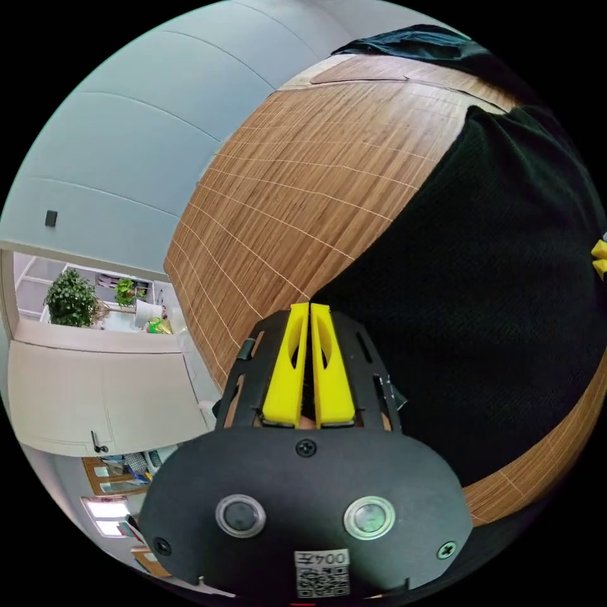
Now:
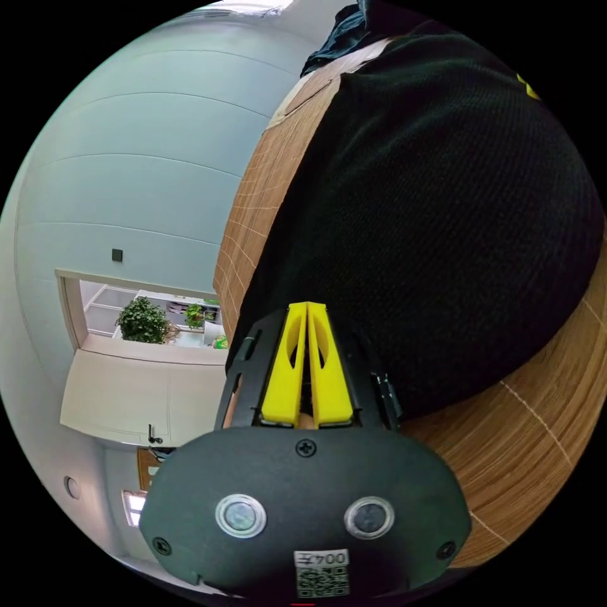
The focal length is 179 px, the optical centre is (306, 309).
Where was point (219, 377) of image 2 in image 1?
[156, 368]
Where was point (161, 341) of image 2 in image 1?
[89, 322]
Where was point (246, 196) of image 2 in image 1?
[238, 160]
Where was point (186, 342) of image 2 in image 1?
[116, 324]
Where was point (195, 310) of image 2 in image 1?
[126, 285]
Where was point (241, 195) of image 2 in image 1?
[226, 157]
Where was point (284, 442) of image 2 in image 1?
on the gripper
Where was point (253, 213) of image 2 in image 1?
[256, 185]
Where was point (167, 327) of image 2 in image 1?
[96, 307]
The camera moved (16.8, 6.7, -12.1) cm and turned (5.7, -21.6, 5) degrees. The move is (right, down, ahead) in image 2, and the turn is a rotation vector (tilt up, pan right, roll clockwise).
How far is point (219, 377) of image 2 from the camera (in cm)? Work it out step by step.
Same point in image 1: (156, 368)
Lens distortion: too large to triangulate
Depth by eye ≈ 195.2 cm
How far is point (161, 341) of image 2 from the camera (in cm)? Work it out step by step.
Same point in image 1: (89, 322)
Lens distortion: too large to triangulate
Depth by eye ≈ 238.5 cm
